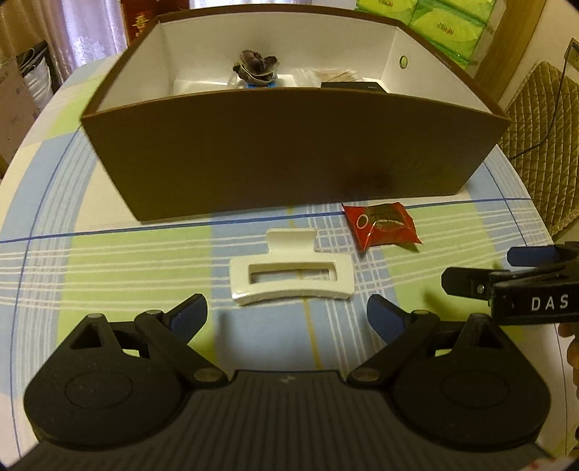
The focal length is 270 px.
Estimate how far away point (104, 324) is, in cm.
7.5
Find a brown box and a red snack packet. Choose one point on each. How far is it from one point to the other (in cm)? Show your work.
Brown box: at (290, 156), depth ≈ 18.1 cm
Red snack packet: at (382, 225), depth ≈ 21.2 cm
Difference across the image ≈ 8.9 cm
Depth difference = 21.2 - 18.1 = 3.1 cm
Total distance = √(difference across the image² + depth difference²) = √(8.9² + 3.1²) = 9.4 cm
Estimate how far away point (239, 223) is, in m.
0.229
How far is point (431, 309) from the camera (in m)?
0.202
